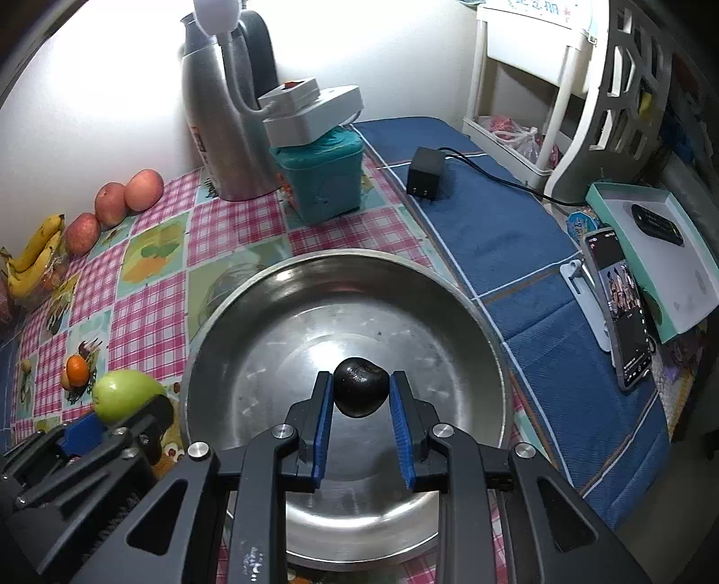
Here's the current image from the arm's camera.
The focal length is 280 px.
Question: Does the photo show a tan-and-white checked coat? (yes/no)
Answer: no

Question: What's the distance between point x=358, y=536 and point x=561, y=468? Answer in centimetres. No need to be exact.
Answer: About 17 centimetres apart.

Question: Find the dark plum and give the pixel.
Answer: x=361, y=393

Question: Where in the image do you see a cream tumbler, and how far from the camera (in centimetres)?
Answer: I don't see the cream tumbler anywhere in the frame.

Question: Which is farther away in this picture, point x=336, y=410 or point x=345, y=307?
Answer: That would be point x=345, y=307.

